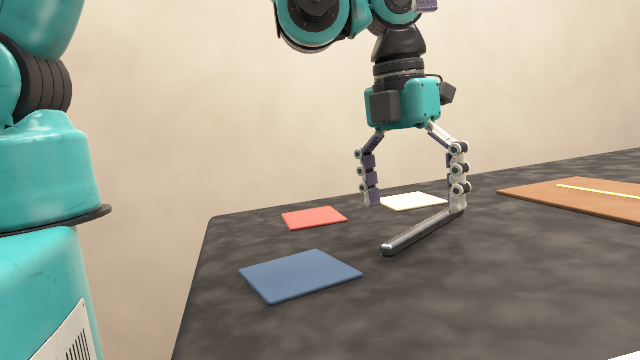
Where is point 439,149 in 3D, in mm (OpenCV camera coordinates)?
(485, -124, 1650)

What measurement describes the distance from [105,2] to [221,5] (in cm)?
37.3

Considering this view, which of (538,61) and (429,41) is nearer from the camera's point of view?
(429,41)

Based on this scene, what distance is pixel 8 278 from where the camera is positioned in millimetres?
298

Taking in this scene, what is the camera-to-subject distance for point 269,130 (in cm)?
149.8

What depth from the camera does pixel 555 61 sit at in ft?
5.630

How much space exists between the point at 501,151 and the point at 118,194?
4.937 ft

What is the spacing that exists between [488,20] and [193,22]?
44.91 inches

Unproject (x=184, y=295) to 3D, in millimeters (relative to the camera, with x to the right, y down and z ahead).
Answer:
(-501, 427, 1501)

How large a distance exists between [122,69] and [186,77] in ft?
0.679

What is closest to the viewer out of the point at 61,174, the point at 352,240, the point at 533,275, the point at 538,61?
the point at 533,275

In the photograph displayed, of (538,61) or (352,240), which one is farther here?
(538,61)

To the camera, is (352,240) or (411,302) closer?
(411,302)

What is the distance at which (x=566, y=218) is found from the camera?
56.0cm

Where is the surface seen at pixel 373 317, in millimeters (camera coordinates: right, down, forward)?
(46, 119, 352)

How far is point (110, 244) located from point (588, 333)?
4.830 ft

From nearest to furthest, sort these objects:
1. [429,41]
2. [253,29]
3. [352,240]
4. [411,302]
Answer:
[411,302] → [352,240] → [253,29] → [429,41]

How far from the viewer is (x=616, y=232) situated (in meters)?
0.483

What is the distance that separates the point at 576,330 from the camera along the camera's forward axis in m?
0.296

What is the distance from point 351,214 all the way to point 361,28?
0.354 m

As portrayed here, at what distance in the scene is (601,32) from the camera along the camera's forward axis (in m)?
1.747

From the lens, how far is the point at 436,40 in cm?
159.5

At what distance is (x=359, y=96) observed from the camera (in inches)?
61.23
